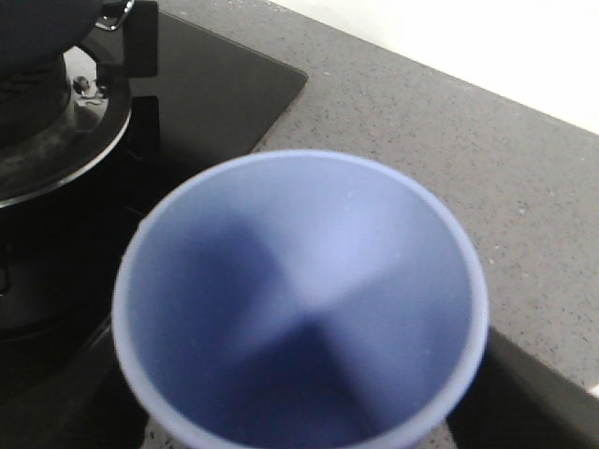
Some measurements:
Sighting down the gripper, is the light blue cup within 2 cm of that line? Yes
